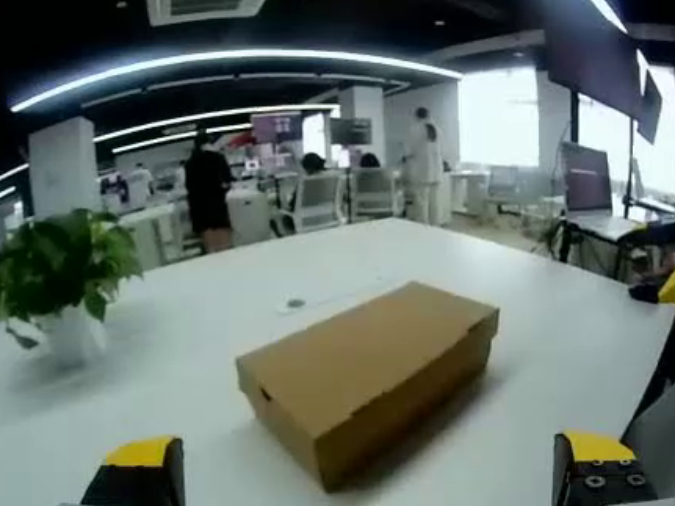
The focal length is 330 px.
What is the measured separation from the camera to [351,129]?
393.5cm

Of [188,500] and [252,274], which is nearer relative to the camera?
[188,500]

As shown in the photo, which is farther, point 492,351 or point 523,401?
point 492,351

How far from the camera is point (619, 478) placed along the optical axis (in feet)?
0.168

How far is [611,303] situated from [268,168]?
352.5cm

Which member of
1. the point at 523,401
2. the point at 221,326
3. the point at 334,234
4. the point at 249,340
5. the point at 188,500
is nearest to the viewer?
the point at 188,500

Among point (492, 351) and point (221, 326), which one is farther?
point (221, 326)

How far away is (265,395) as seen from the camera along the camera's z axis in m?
0.298

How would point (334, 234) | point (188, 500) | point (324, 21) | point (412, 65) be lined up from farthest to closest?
point (412, 65)
point (324, 21)
point (334, 234)
point (188, 500)

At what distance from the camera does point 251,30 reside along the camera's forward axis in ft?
11.311

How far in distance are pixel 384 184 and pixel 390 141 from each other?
3.733 meters

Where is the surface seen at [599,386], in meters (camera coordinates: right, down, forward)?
(0.360, 0.174, 0.323)

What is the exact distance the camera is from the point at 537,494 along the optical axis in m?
0.207

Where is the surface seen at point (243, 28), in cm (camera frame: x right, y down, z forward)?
(-123.8, -284.8, 336.5)

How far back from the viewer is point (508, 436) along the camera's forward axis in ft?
0.952

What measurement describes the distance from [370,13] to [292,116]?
1796mm

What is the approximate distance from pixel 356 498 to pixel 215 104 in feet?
23.149

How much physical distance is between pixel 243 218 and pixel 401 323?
2.960 meters

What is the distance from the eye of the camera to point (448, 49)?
172.22 inches

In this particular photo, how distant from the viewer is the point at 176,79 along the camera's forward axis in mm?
4243

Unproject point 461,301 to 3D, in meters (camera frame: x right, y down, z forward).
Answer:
(0.168, 0.064, 0.425)

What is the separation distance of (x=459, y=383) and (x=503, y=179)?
4810 mm

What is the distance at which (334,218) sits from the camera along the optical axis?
3.107 meters
